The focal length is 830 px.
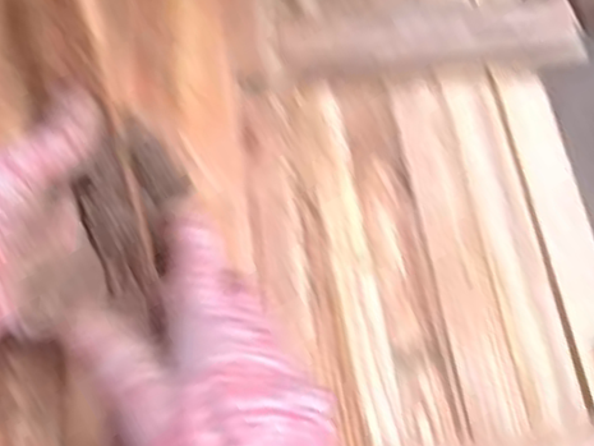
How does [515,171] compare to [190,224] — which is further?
[515,171]

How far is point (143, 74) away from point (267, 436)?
33.1 centimetres

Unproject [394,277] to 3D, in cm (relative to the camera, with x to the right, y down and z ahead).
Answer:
(7.1, 4.0, 60.6)

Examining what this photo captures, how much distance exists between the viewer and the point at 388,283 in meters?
0.605

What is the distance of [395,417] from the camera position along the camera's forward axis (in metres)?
0.550

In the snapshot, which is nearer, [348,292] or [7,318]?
[7,318]

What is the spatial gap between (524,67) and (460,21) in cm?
6.6

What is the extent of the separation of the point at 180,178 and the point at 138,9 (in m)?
0.192

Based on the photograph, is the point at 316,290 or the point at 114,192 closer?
the point at 114,192

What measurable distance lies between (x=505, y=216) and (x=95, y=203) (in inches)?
13.25

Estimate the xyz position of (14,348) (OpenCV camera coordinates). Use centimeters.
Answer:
(-16.2, 7.2, 47.8)

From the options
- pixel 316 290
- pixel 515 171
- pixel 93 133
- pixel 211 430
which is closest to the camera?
pixel 211 430

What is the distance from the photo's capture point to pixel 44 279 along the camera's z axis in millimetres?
389

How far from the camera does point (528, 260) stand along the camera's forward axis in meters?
0.622

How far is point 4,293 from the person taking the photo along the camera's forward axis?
0.371 meters

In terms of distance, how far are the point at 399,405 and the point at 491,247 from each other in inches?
5.81

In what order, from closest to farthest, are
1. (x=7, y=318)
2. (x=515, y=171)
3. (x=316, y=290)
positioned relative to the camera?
(x=7, y=318)
(x=316, y=290)
(x=515, y=171)

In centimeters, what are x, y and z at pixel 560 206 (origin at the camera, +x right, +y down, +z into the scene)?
(20.8, -1.3, 65.5)

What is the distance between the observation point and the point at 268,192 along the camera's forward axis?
0.527 m

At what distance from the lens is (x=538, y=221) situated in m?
0.638

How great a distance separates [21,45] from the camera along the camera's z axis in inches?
21.92

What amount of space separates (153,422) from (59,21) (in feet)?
0.781

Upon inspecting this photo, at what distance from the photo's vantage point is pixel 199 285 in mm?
379
